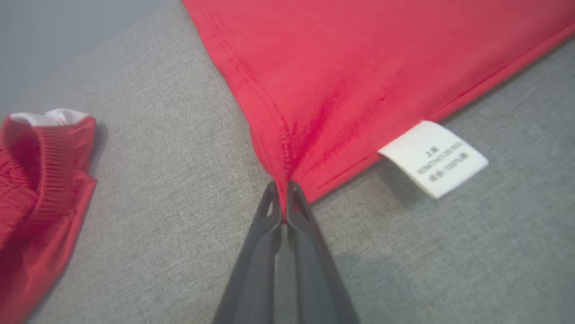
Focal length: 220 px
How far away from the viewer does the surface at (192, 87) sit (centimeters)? 16.4 centimeters
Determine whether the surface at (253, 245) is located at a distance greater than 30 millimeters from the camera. yes
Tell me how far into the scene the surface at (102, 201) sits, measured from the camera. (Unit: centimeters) 13.8 centimeters
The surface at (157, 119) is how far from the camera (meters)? 0.158 meters
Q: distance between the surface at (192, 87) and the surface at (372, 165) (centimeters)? 13.9 centimeters
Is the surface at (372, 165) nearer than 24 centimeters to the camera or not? yes
